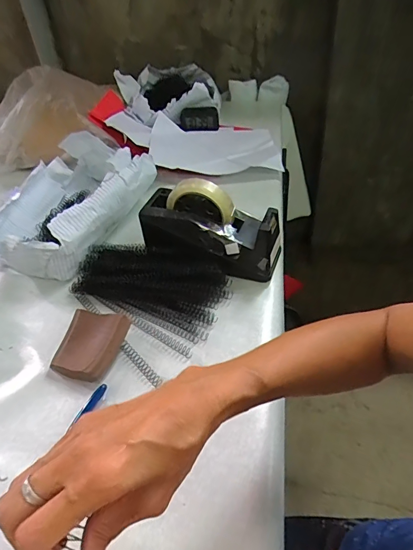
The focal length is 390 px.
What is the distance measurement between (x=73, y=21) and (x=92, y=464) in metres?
1.23

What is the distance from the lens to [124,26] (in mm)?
1072

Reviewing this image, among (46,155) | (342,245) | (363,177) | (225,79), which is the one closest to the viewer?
(46,155)

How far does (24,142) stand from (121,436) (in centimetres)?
74.0

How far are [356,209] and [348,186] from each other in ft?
0.34

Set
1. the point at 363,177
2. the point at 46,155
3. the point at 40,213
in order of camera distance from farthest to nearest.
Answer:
the point at 363,177, the point at 46,155, the point at 40,213

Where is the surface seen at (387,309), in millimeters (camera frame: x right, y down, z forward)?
(172, 33, 373)

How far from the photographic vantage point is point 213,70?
3.700 feet

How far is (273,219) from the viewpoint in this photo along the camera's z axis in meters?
0.55

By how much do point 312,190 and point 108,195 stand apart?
861 mm

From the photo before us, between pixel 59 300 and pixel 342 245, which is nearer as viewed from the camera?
pixel 59 300

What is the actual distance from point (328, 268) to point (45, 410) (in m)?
1.25

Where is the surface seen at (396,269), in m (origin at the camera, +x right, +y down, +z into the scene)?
(0.739, -0.022, 1.529)

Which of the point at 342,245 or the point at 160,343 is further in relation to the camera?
the point at 342,245

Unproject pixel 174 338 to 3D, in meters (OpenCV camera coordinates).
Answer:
(-0.043, 0.084, 0.516)

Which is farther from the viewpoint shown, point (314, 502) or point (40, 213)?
point (314, 502)

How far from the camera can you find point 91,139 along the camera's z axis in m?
0.74

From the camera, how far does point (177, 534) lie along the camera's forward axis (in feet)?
1.19

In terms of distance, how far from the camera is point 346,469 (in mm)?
1170

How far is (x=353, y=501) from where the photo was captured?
113.2 cm

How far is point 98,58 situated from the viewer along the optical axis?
1151 millimetres

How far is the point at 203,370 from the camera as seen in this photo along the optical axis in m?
0.29

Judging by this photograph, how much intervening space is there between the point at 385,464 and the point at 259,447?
3.256 feet
